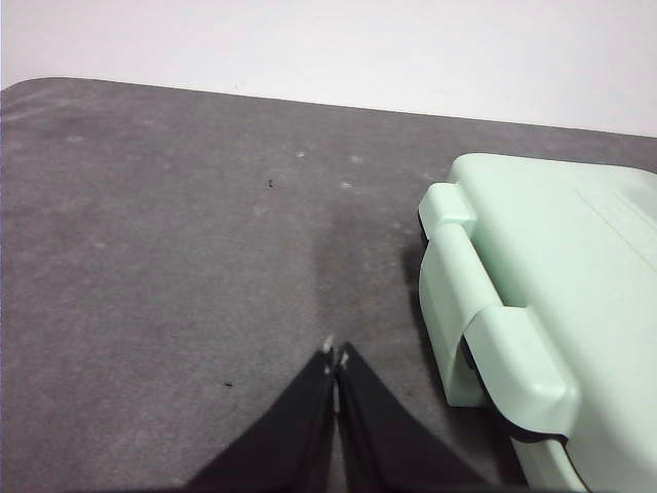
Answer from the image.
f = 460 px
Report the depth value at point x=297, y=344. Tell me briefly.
From where the picture was taken, point x=297, y=344 is about 280 millimeters away.
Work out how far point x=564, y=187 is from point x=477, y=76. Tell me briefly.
In the real scene, point x=564, y=187 and point x=477, y=76 are separated by 424 millimeters, point to point.
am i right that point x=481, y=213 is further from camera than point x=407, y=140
Nope.
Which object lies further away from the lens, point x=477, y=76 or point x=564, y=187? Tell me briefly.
Comparing how far point x=477, y=76 and point x=564, y=187 are from the camera, the farther is point x=477, y=76.
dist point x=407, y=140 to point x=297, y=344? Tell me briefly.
Measured in 3D, the distance from point x=407, y=140 to point x=297, y=344 is 392 millimeters.
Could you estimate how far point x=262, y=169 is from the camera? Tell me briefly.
The camera is separated from point x=262, y=169 by 473 millimeters.
